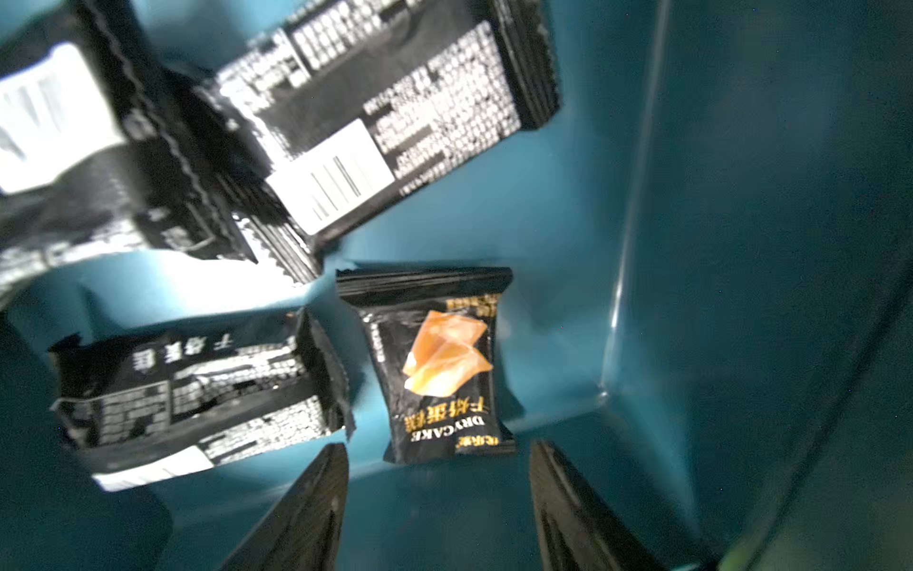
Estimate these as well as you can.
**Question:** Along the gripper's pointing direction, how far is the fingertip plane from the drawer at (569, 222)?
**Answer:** 4.8 cm along the approach axis.

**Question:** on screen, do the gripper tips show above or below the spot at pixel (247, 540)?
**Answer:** The gripper tips appear above the spot at pixel (247, 540) in the picture.

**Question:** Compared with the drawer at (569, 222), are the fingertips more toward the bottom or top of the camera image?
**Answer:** The fingertips are closer to the bottom edge than the drawer at (569, 222).

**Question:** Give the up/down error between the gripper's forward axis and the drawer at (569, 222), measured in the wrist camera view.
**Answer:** Should be 5.5 cm up.

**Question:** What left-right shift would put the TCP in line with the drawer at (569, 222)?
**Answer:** Close to 4.3 cm right.

